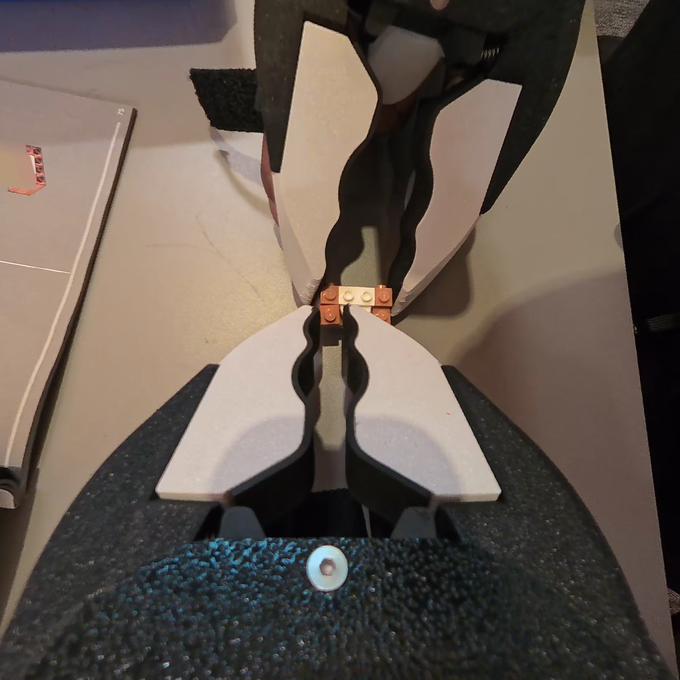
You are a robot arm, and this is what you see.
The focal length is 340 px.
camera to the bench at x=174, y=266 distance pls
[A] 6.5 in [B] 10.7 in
A
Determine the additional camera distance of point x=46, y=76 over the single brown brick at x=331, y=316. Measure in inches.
1.2 in
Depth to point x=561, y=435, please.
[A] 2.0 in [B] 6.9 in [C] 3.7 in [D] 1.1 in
B
